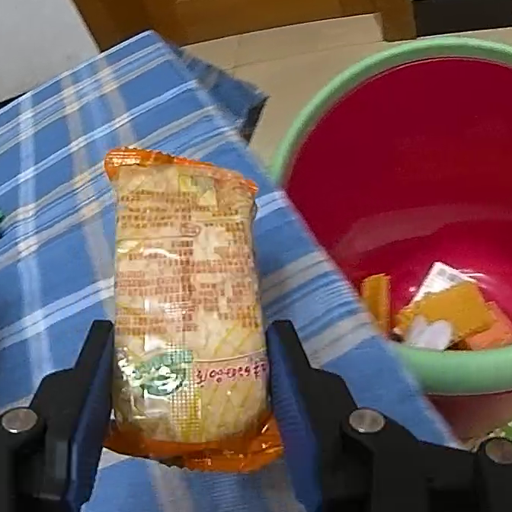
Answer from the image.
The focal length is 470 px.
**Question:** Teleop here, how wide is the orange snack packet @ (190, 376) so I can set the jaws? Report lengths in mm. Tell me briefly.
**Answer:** The orange snack packet @ (190, 376): about 37 millimeters.

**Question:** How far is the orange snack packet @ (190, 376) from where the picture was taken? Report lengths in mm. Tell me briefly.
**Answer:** About 104 millimeters from the camera.

